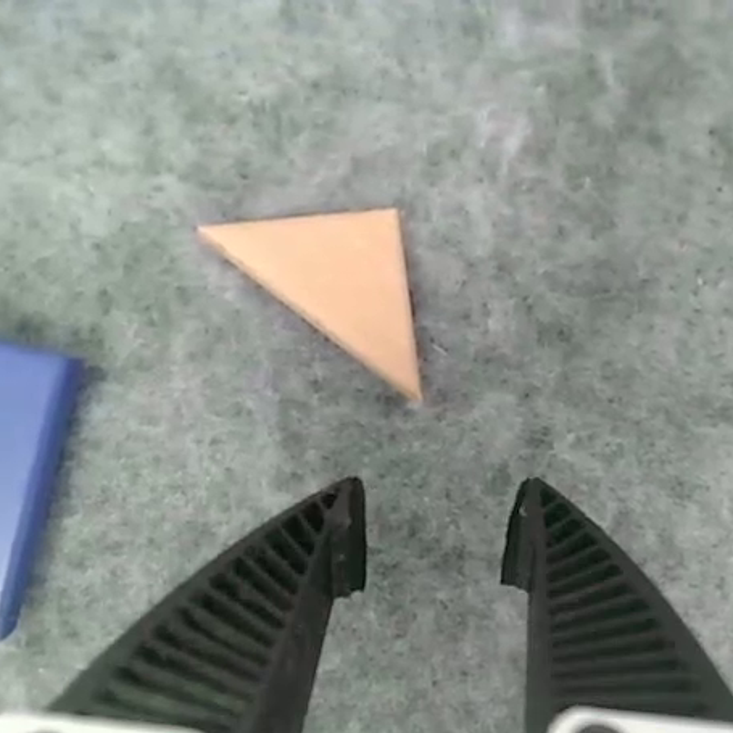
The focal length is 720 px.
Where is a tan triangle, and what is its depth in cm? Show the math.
Pixel: (332, 282)
Endpoints: (306, 319), (391, 208)
Size in pixels = √((391 - 306)² + (319 - 208)²) = 140 px
Real size ≈ 2.4 cm
Depth = focal length × real size / size in pixels = 720 × 2.4 / 140 = 12.3 cm
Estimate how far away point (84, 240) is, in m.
0.129
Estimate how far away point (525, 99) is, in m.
0.138
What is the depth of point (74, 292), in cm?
12.9
